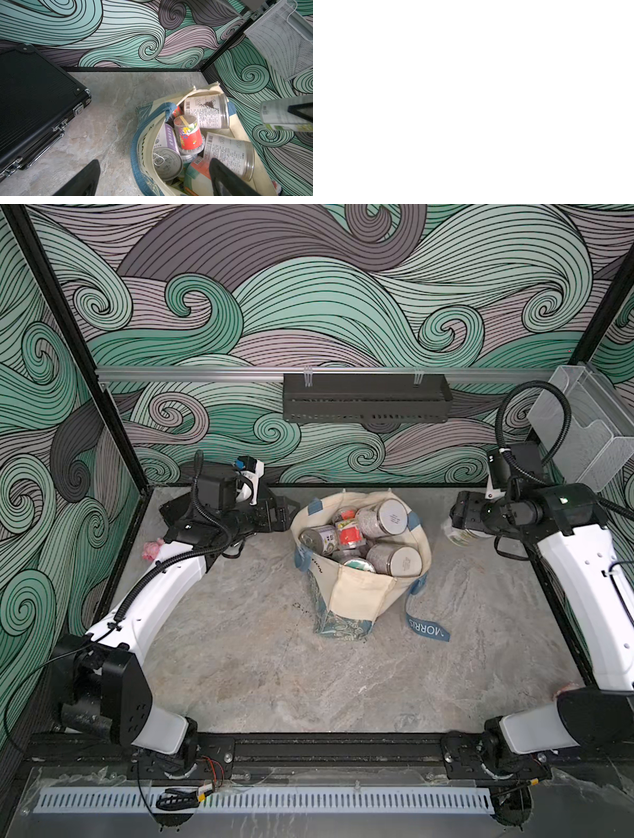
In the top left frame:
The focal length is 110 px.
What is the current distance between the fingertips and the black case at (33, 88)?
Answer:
32.8 cm.
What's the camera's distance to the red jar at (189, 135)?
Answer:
24.2 cm.
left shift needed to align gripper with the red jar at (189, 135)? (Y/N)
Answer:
N.
